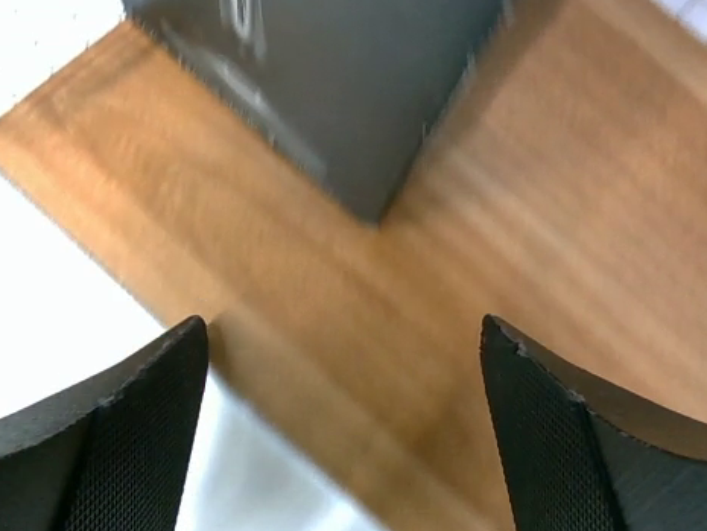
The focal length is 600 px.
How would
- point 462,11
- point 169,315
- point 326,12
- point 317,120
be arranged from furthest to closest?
1. point 169,315
2. point 317,120
3. point 326,12
4. point 462,11

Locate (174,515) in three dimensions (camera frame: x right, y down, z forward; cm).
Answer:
(-3.8, 5.2, 12.4)

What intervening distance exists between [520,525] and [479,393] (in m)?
0.04

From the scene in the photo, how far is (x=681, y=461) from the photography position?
6.6 centimetres

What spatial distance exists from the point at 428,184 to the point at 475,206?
0.050 ft

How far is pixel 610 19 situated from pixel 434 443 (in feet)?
0.50

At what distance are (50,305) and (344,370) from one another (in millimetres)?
84

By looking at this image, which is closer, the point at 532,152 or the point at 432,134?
the point at 432,134

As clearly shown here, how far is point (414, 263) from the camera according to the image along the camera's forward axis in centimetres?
16.8

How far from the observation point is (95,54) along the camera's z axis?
16.9 cm

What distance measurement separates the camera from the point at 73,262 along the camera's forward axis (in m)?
0.17

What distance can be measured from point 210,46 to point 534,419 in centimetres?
11.3

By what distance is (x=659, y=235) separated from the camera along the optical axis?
18.2 centimetres

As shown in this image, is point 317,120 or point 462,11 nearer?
point 462,11

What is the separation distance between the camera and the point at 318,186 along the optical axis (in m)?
0.17

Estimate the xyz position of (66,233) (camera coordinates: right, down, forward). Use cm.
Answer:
(-7.7, -0.9, 15.8)

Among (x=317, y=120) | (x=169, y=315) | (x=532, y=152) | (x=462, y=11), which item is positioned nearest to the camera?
(x=462, y=11)

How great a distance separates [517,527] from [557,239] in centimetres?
8.5

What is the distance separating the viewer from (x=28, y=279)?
0.541ft

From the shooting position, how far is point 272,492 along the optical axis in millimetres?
161

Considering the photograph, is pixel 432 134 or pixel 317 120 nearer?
pixel 432 134

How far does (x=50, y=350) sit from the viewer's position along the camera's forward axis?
161mm

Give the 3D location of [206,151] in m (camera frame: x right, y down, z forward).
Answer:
(-0.042, -0.032, 0.167)
